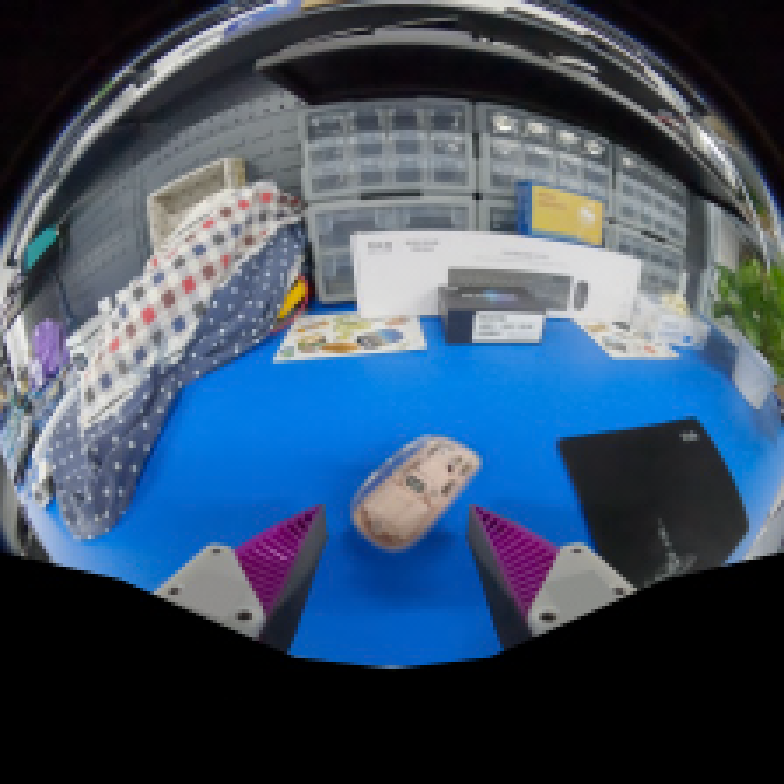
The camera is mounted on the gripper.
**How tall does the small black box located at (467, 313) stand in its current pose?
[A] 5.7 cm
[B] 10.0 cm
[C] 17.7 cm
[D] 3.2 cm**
A

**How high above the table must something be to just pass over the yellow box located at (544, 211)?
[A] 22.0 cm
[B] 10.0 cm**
A

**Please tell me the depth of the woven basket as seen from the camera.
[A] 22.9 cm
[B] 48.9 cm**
B

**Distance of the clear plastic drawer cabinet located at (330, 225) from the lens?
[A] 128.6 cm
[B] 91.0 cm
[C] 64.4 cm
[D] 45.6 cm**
D

